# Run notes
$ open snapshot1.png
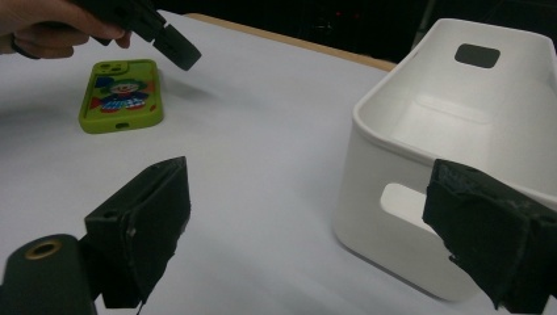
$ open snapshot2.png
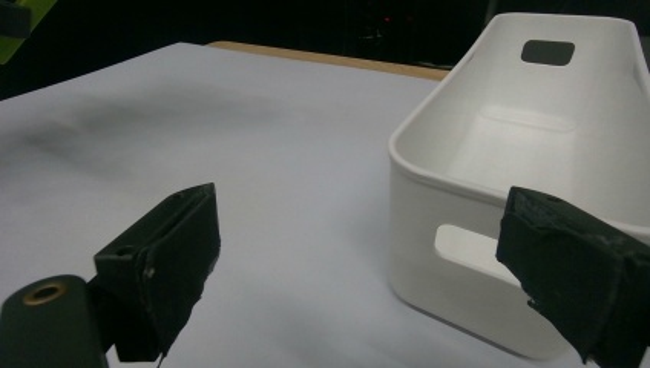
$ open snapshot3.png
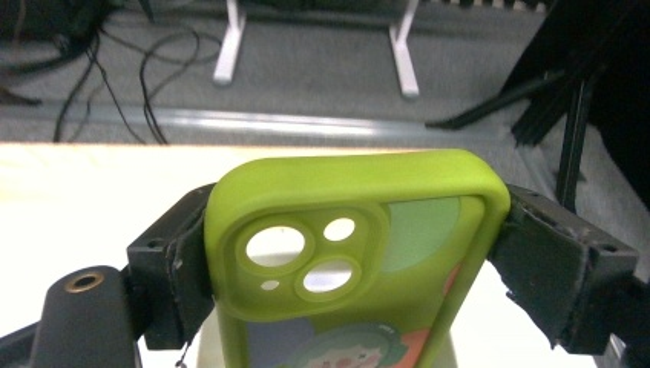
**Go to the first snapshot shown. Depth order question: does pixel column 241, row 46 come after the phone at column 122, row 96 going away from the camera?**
Yep

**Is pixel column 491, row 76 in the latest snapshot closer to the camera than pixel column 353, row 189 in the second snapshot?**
Nope

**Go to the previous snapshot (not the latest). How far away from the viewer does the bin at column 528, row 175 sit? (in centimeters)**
About 26.5 cm

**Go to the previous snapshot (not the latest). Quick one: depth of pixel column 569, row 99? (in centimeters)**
About 30.6 cm

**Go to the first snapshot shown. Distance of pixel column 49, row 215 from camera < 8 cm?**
Nope

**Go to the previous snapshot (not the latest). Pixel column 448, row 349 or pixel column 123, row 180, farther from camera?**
Pixel column 123, row 180

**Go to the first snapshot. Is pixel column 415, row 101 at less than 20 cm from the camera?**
Nope

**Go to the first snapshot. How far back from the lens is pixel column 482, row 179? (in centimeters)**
About 7.4 cm

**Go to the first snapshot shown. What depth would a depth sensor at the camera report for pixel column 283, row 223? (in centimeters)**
About 20.3 cm

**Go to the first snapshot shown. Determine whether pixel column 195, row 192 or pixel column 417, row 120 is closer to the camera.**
Pixel column 195, row 192

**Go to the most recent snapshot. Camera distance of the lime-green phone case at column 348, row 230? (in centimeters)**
About 7.6 cm

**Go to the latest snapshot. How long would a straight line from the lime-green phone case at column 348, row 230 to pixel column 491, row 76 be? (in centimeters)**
About 172.4 cm

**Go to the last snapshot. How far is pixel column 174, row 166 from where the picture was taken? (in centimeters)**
About 29.5 cm

